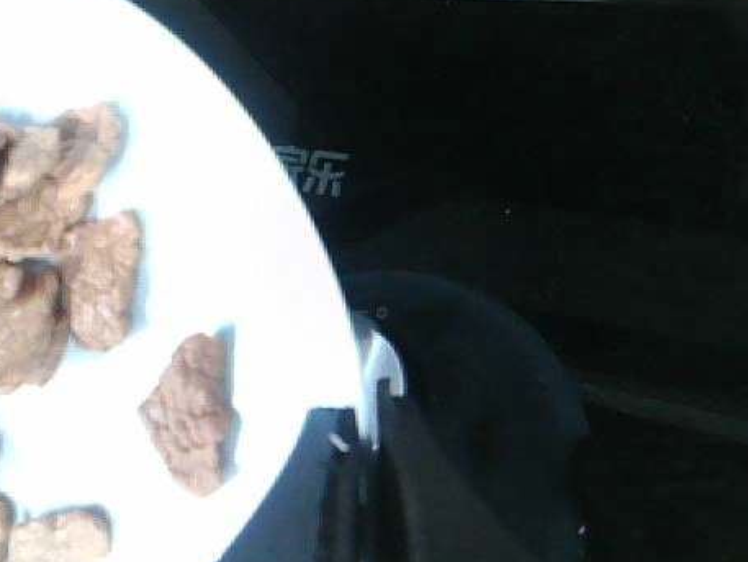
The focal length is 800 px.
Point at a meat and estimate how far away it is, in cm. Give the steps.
Position in the image: (185, 415)
Edges: (177, 349), (199, 493)
Span in pixels = sqrt((199 - 177)^2 + (493 - 349)^2) = 146 px
Actual span: about 2.3 cm
Depth = focal length * actual span / span in pixels = 800 * 2.3 / 146 = 12.6 cm
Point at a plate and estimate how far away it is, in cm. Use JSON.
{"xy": [30, 38], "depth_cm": 12.9}
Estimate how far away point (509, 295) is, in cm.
23.0
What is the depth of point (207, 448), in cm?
12.9
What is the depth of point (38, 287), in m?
0.138
